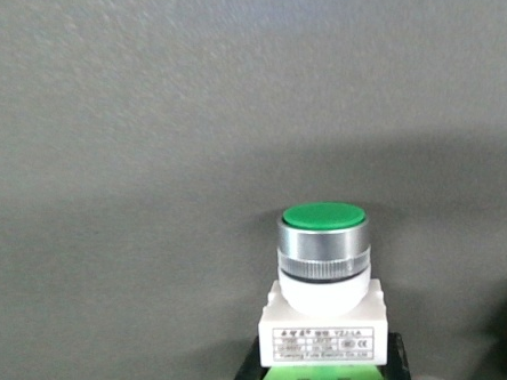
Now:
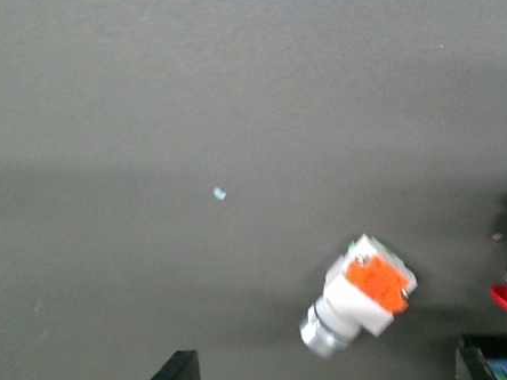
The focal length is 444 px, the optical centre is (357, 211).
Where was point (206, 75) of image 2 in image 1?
[295, 18]
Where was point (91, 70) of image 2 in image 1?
[97, 40]
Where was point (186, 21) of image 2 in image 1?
out of view
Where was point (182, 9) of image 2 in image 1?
out of view
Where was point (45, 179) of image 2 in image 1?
[48, 241]
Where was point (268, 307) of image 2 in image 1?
[432, 375]
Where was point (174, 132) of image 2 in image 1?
[252, 125]
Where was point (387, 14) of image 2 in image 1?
out of view
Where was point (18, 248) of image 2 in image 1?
[23, 357]
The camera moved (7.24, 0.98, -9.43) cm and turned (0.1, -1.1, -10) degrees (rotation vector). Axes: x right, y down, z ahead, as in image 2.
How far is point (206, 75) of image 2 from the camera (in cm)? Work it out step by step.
In image 1: (295, 18)
Lens distortion: small
With the camera's turn undone = (295, 18) rotated by (-0.1, 1.1, 10) degrees = (338, 12)
Shift in x = 338 - 206 = 132 px
Pixels from centre = 338 - 357 = -19 px
Depth = (focal length * move right - pixels from centre * move ahead) / shift = (444 * 7.24 - (-19) * (-9.43)) / 132 = (3214.56 - 179.17) / 132 = 3035.39 / 132 = 23.0 cm
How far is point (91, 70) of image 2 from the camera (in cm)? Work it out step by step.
In image 1: (97, 40)
Lens distortion: small
With the camera's turn undone = (97, 40) rotated by (-0.1, 1.1, 10) degrees = (142, 1)
Shift in y = 1 - 70 = -69 px
Pixels from centre = 1 - 211 = -210 px
Depth = (focal length * move down - pixels from centre * move ahead) / shift = (444 * 0.98 - (-210) * (-9.43)) / (-69) = (435.12 - 1980.3) / (-69) = -1545.18 / (-69) = 22.4 cm
